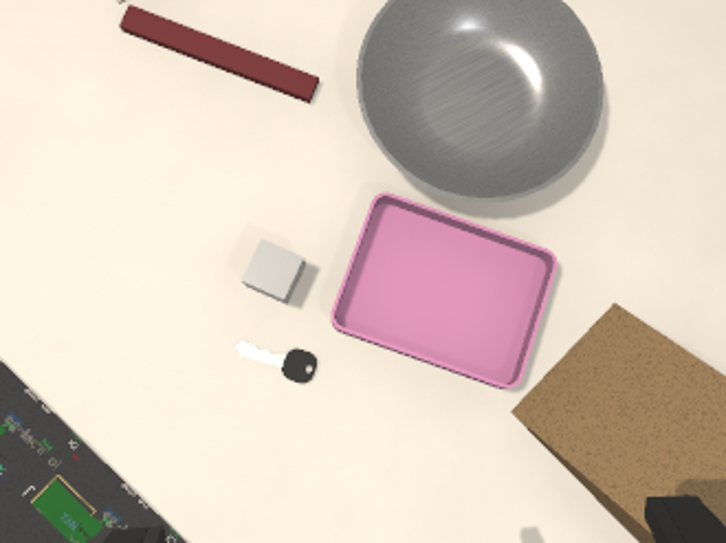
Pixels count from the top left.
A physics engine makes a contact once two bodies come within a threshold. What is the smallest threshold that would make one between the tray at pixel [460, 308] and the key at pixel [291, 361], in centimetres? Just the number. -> 2.0
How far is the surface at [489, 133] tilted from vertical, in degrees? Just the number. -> 90
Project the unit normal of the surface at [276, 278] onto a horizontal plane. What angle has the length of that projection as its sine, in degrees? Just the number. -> 1
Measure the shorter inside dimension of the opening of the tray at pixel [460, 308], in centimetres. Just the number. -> 8.4
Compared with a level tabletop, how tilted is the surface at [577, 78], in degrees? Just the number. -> 50
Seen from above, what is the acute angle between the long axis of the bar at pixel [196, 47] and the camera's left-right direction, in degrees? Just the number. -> 21
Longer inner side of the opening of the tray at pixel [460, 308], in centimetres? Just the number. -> 11.5
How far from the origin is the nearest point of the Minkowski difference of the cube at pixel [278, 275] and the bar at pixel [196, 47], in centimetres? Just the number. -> 9.7
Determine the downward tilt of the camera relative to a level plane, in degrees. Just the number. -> 81
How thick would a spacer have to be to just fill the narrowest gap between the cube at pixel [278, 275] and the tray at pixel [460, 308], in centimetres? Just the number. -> 2.5
